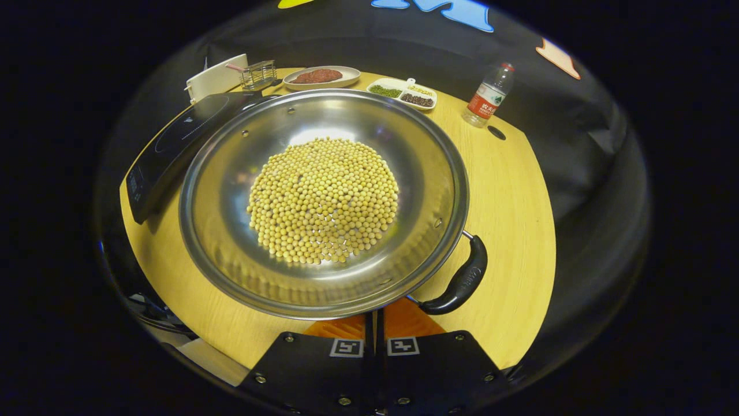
Between the surface at (499, 216) and the surface at (506, 282), what's closest to the camera?
The surface at (506, 282), by the look of it.
Say whether the surface at (461, 141) sits closer to the lens than the surface at (471, 316) does.
no
Checking: how far is the surface at (467, 139) from my camera right now? Give it in cm.
Depth: 30.5 centimeters.
closer to camera: the surface at (508, 225) or the surface at (500, 169)?
The surface at (508, 225) is closer to the camera.
